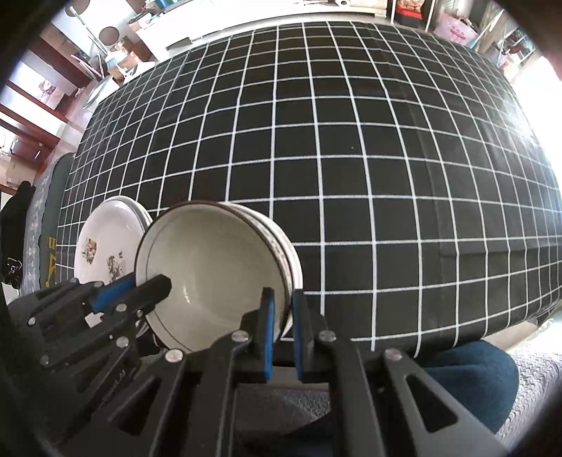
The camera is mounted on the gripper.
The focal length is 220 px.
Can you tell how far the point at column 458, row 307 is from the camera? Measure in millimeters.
164 millimeters
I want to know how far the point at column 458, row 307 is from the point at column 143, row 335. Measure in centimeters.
38.3 centimeters
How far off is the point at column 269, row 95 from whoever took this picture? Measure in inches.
9.6 inches
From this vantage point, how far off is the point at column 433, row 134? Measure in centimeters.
19.6 centimeters
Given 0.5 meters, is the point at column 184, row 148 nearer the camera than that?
Yes
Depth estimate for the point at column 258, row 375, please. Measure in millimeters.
65 millimeters
